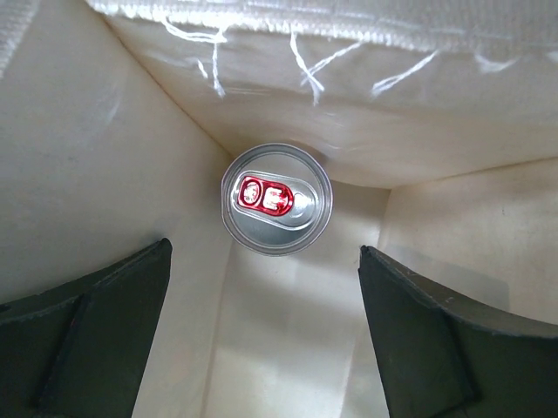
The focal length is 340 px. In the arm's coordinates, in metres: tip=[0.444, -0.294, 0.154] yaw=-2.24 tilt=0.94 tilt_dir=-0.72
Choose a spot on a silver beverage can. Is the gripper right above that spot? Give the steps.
Silver beverage can: at (275, 189)
Spot straight below the gripper: (263, 250)
Gap right in the image ≈ 0.005 m
Gap up in the image ≈ 0.028 m
Image right, in the arm's axes = (cos(yaw), sin(yaw)) = (cos(-2.24), sin(-2.24)) = (-0.620, -0.784)
Image up, in the arm's axes = (-sin(yaw), cos(yaw)) = (0.784, -0.620)
Move = gap right · image right + gap up · image up = 0.005 · (-0.620, -0.784) + 0.028 · (0.784, -0.620) = (0.019, -0.021) m
Goal = tip + move = (0.444, -0.294) + (0.019, -0.021) = (0.463, -0.315) m
Length of the move = √(0.019² + (-0.021)²) = 0.028 m
Lined up (within 0.02 m)? 0.028 ≥ 0.02, so no
